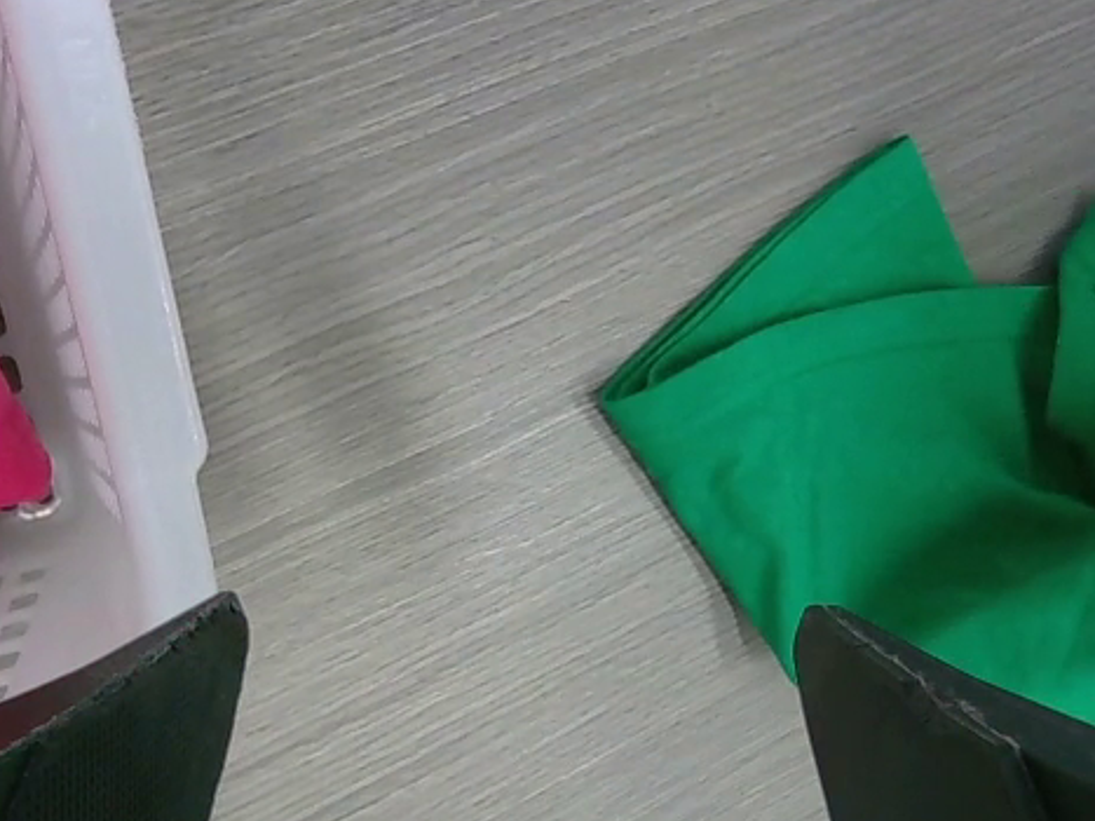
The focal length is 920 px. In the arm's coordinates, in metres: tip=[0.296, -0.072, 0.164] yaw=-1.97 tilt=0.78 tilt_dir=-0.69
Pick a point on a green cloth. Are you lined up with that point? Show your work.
Green cloth: at (1032, 477)
Going straight down, the gripper lands at: (402, 493)
Offset right in the image: about 0.237 m
Offset up in the image: about 0.000 m
Image right, in the arm's axes = (cos(yaw), sin(yaw)) = (cos(-1.97), sin(-1.97)) = (-0.389, -0.921)
Image up, in the arm's axes = (-sin(yaw), cos(yaw)) = (0.921, -0.389)
Move = offset right * image right + offset up * image up = 0.237 * (-0.389, -0.921) + 0.000 * (0.921, -0.389) = (-0.092, -0.218) m
Target = tip + move = (0.296, -0.072) + (-0.092, -0.218) = (0.204, -0.290) m
Distance to move = sqrt((-0.092)^2 + (-0.218)^2) = 0.237 m
Lined up (within 0.02 m)? 0.237 >= 0.02, so no
